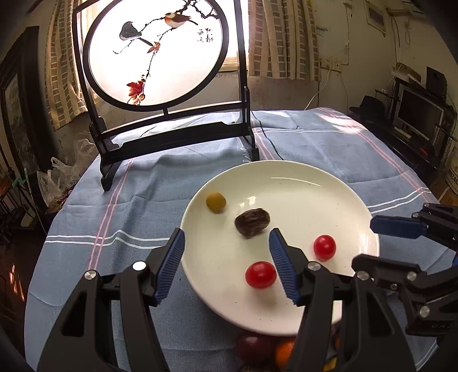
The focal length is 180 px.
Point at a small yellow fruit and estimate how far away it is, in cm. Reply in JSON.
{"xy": [216, 202], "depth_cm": 23.8}
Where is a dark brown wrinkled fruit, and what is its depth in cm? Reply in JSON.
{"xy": [252, 223], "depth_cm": 19.8}
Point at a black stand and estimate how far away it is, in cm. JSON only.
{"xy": [160, 57], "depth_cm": 25.3}
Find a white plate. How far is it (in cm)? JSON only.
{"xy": [329, 189], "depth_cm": 24.8}
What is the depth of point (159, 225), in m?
0.25
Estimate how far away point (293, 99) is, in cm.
97.5
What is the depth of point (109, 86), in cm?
25.1
